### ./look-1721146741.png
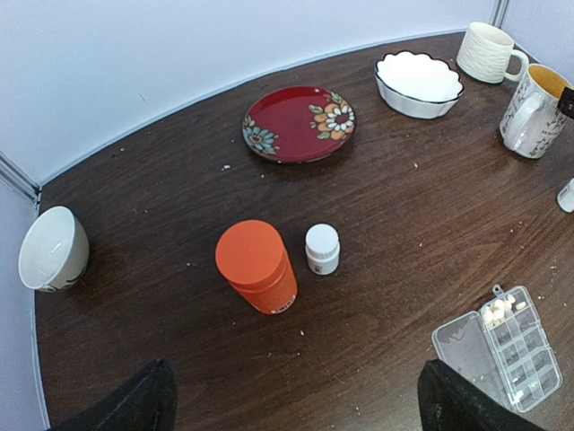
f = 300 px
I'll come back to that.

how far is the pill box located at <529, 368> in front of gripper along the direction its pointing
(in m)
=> 0.085 m
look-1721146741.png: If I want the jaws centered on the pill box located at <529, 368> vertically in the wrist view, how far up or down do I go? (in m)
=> Down by 0.146 m
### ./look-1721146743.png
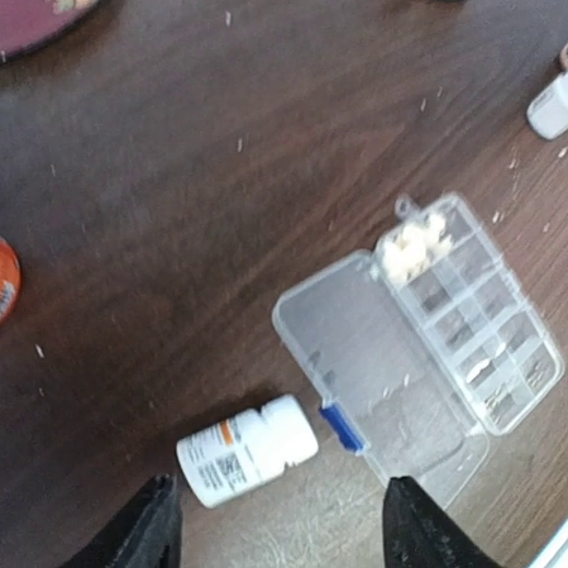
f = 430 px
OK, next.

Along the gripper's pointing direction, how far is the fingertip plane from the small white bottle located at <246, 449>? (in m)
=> 0.062 m
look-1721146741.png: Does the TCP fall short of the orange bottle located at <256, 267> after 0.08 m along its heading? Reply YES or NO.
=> YES
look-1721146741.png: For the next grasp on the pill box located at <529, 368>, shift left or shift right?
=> Right
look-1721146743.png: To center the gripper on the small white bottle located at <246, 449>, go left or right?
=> Left
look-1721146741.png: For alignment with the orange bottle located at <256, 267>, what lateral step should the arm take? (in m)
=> Left by 0.029 m
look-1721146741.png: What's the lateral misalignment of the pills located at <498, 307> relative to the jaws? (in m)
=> Right by 0.211 m
